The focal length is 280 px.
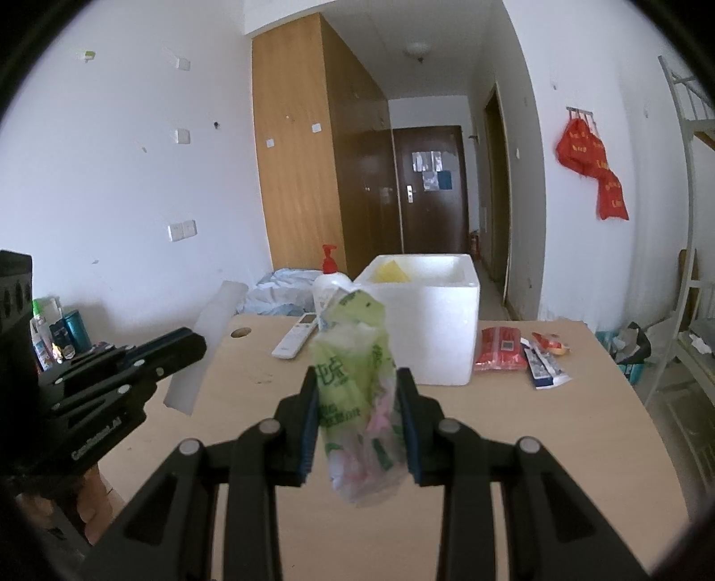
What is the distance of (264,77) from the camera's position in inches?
54.98

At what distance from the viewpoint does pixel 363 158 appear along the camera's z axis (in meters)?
2.134

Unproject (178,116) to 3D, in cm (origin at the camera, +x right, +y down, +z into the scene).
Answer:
(-96.4, -100.2, 96.6)

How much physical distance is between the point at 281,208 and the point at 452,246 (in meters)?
2.899

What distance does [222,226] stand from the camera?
146.4 cm

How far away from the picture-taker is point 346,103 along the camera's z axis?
5.649 ft

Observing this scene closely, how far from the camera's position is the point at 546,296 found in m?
1.396

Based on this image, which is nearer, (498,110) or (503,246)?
(498,110)

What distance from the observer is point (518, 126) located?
137.6 cm

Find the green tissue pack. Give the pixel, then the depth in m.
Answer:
[358, 393], 0.100 m

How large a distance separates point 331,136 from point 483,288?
7.017 ft

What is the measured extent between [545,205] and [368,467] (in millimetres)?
1674

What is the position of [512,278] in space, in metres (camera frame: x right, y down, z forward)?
(1.304, -0.214, 2.055)

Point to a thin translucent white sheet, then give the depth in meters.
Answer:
(220, 317), 0.174 meters

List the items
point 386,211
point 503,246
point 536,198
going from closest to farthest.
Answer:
point 536,198 → point 503,246 → point 386,211

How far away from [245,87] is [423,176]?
9.446 ft

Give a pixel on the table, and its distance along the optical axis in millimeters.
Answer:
(559, 447), 237 millimeters

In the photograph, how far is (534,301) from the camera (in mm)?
1536

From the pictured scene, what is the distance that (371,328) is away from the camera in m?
0.114

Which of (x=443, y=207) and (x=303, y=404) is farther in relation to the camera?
(x=443, y=207)
